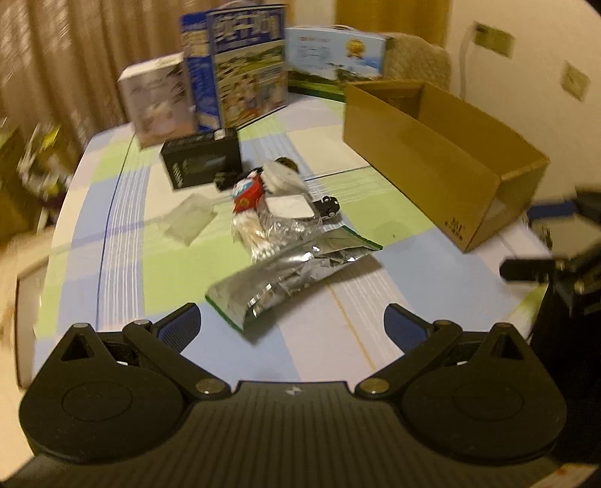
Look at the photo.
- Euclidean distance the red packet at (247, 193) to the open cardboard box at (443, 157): 26.8 centimetres
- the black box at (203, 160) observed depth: 41.5 centimetres
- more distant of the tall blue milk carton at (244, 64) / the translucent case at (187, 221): the tall blue milk carton
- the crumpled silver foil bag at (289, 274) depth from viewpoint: 27.1 centimetres
